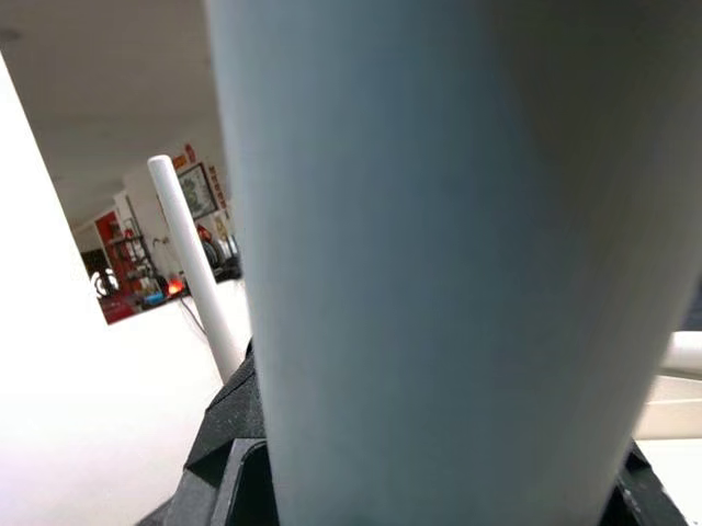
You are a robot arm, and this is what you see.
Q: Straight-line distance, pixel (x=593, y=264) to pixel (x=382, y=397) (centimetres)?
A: Best guess: 3.0 centimetres.
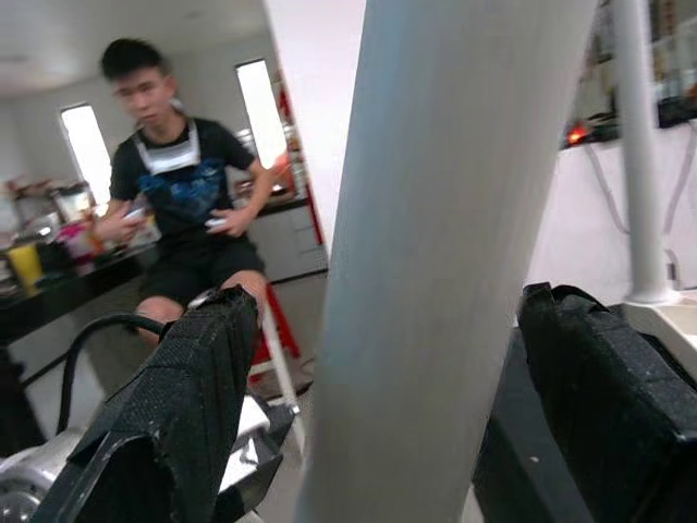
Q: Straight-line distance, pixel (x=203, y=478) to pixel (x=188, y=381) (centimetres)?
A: Best guess: 1.7 centimetres.
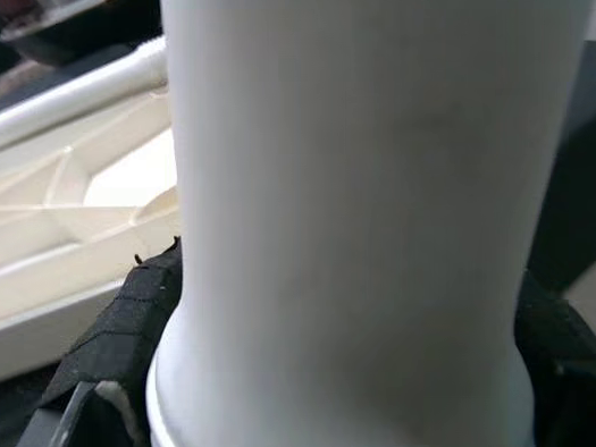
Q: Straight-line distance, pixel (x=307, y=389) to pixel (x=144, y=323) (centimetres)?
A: Best guess: 2.7 centimetres.
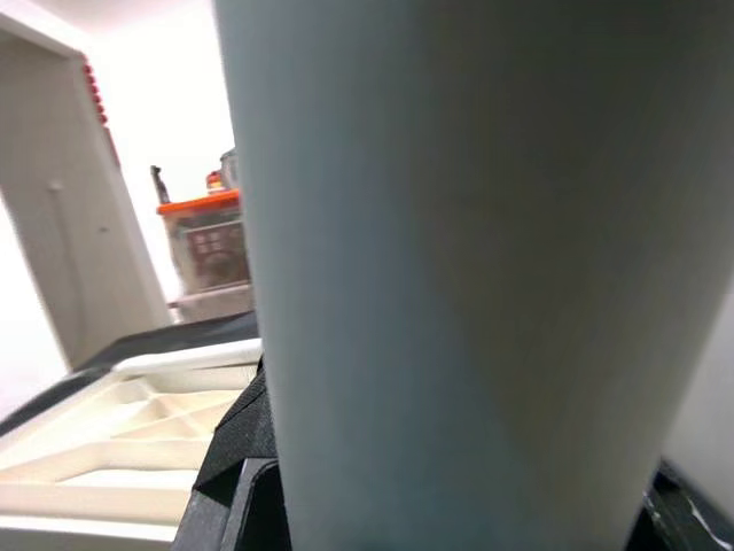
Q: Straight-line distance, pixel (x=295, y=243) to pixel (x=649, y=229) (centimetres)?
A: Best guess: 3.5 centimetres.
